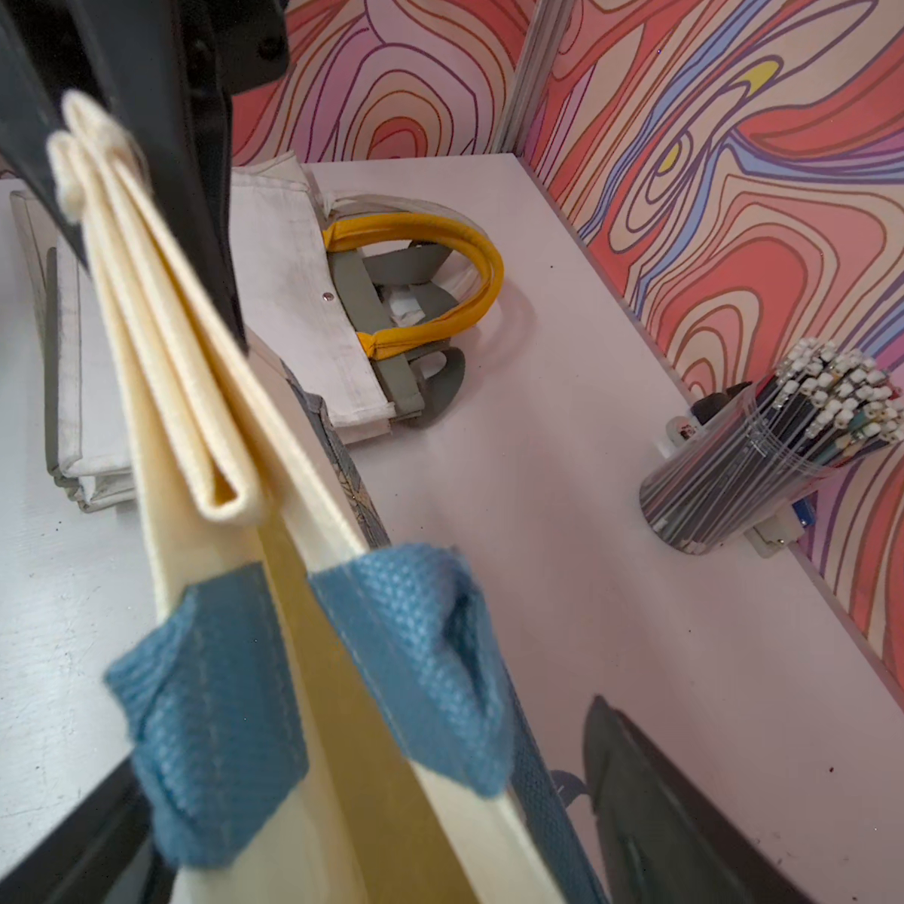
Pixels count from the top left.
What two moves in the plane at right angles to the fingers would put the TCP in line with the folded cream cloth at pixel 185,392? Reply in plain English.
The move is 1.3 in left and 2.4 in up.
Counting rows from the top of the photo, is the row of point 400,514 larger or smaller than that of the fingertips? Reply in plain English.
The row number is smaller for point 400,514.
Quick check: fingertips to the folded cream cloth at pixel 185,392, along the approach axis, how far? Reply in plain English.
About 0.3 in.
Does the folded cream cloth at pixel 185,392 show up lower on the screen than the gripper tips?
No.
